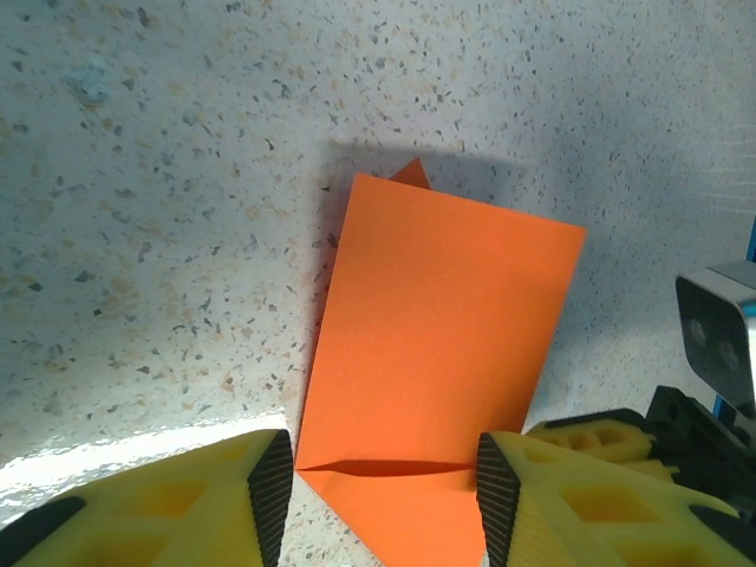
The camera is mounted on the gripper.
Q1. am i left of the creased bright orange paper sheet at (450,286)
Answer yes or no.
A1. Yes

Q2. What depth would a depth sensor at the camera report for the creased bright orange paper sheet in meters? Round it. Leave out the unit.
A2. 0.14

